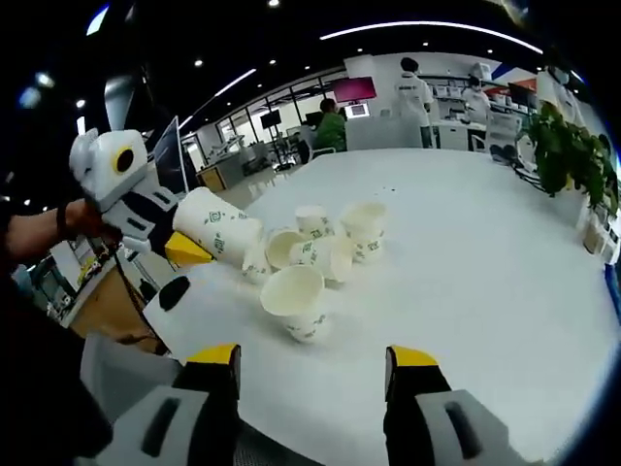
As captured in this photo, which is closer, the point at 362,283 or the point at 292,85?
the point at 362,283

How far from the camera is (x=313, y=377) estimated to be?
8.17 inches

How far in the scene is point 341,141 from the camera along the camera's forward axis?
2025 millimetres

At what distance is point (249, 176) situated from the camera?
4.94 metres

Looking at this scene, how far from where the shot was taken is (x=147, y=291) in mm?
1528

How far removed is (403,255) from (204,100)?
18.606ft

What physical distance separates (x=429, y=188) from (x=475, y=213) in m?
0.17

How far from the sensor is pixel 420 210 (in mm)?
419

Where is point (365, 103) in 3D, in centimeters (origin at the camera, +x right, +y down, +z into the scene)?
(76.9, -212.3, 233.5)

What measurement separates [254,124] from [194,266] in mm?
5914

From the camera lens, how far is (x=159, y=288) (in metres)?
1.45

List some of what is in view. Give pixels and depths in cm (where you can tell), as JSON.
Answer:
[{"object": "white table", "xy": [485, 290], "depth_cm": 21.4}, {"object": "stand", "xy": [160, 160], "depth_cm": 53.7}, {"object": "potted plant", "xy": [568, 146]}]

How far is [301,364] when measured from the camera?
0.738ft

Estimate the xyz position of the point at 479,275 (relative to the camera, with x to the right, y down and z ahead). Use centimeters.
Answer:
(26.2, 4.0, 23.8)

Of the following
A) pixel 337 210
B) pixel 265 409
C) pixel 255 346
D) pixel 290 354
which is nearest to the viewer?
pixel 265 409

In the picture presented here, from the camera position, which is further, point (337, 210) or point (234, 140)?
point (234, 140)

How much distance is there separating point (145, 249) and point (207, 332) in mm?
212

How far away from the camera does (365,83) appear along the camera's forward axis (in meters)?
2.10
